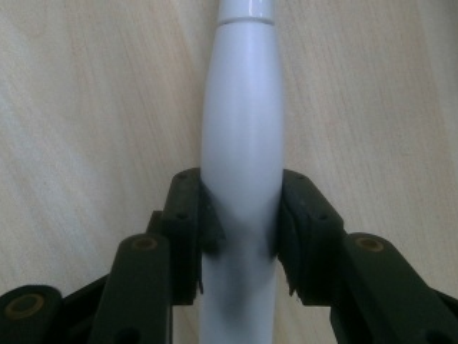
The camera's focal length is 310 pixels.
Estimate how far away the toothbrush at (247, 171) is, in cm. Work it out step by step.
Actual size ≈ 2.3 cm
Opposite edges: (201, 171), (282, 172)
Apparent size = √((282 - 201)² + (172 - 171)²) = 81 px
Distance from the camera = focal length · actual size / apparent size = 310 · 2.3 / 81 = 8.8 cm
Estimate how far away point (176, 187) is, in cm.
8.8
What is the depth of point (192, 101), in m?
0.110
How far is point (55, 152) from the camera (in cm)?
11.2
